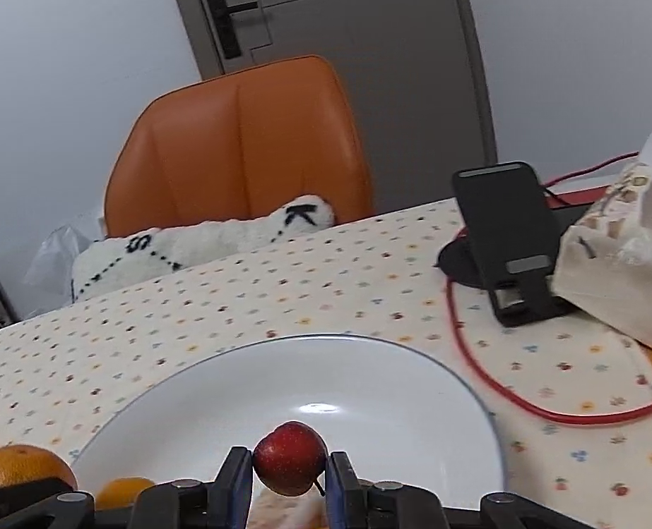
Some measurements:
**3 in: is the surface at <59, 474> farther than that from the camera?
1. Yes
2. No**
1.

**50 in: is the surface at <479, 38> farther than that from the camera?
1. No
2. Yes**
2.

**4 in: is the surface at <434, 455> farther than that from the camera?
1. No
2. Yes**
2.

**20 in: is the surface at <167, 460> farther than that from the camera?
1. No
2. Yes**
1.

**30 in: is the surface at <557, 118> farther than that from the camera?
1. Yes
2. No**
1.

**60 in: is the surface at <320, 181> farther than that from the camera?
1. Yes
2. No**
2.

